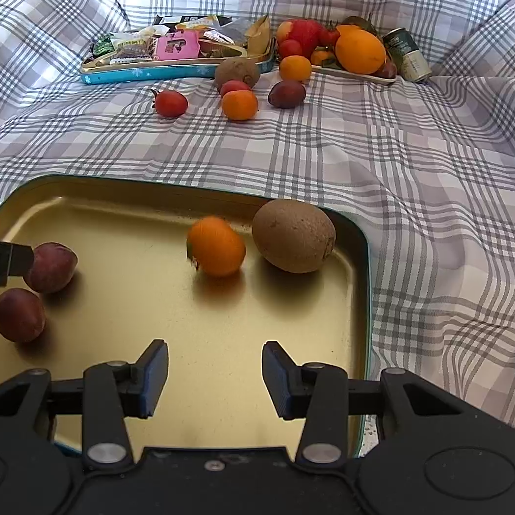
1. How far back from the lens is the tangerine at (216, 246)?
241 mm
2. How far back from the lens is the brown kiwi at (294, 235)?
238 mm
3. How far back from the lens is the can at (409, 58)?
471 mm
4. Tell me the width of the tangerine at (216, 246) in the real world.
46 mm
